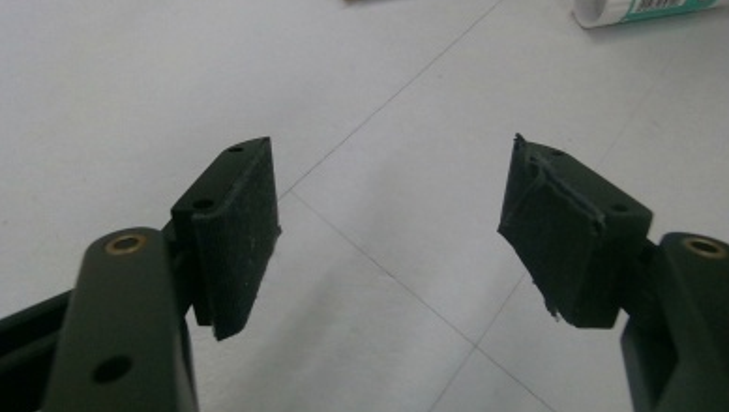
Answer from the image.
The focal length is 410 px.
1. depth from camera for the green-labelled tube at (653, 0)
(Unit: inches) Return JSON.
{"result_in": 8.2}
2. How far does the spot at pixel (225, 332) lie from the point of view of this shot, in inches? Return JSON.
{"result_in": 3.5}
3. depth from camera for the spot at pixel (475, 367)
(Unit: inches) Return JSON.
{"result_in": 5.5}
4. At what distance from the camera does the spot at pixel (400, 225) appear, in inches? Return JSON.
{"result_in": 6.4}
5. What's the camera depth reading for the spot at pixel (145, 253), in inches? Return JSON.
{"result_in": 2.9}
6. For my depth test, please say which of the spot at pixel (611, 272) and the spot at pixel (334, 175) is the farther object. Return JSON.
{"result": "spot at pixel (334, 175)"}
